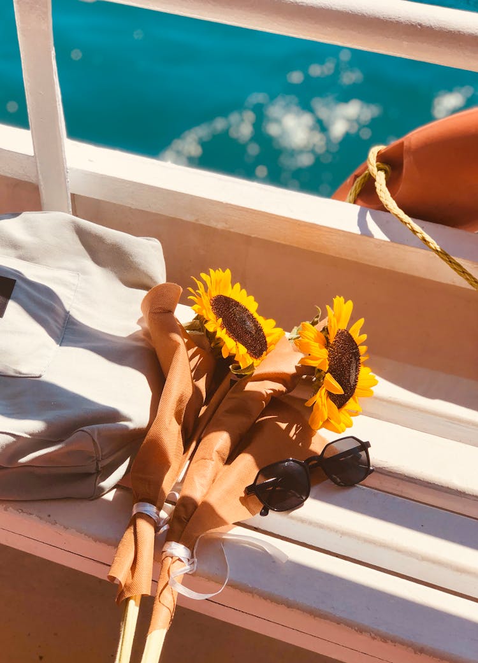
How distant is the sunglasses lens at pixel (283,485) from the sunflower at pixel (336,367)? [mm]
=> 140
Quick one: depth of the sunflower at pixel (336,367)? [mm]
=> 921
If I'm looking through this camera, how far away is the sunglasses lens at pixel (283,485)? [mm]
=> 879
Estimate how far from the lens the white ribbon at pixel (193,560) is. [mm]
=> 837
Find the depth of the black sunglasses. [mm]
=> 885
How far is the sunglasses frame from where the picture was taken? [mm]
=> 900
